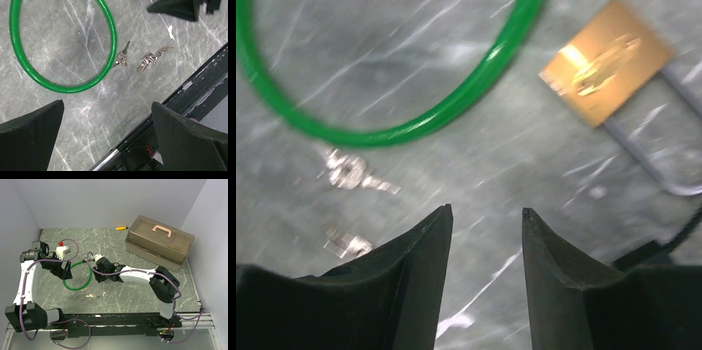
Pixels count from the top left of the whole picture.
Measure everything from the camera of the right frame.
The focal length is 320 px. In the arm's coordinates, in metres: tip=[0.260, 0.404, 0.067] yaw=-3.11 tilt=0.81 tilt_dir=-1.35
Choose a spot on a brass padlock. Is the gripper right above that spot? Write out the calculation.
Brass padlock: at (606, 62)
Where the gripper would land: (505, 196)
Gap right in the picture ≈ 0.057 m
Gap up in the picture ≈ 0.077 m
Picture right, in the arm's axes = (cos(yaw), sin(yaw)) = (cos(-3.11), sin(-3.11)) = (-1.000, -0.032)
Picture up, in the arm's axes = (-sin(yaw), cos(yaw)) = (0.032, -1.000)
Move = gap right * picture right + gap up * picture up = 0.057 * (-1.000, -0.032) + 0.077 * (0.032, -1.000) = (-0.055, -0.079) m
Goal = tip + move = (0.260, 0.404) + (-0.055, -0.079) = (0.205, 0.325) m
Length of the move = sqrt((-0.055)^2 + (-0.079)^2) = 0.096 m
Lined up (within 0.02 m)? 0.096 >= 0.02, so no
